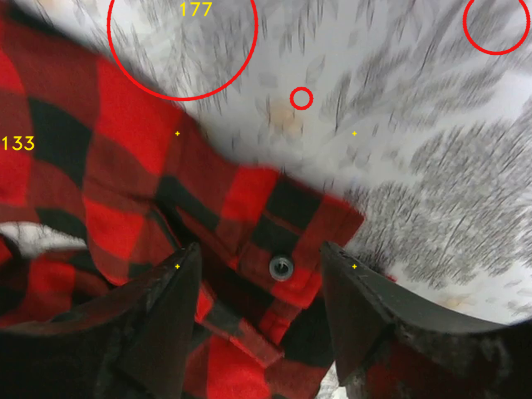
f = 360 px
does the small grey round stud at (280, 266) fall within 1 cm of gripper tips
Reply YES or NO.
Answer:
NO.
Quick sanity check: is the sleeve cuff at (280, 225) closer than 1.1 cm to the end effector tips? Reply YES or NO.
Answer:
NO.
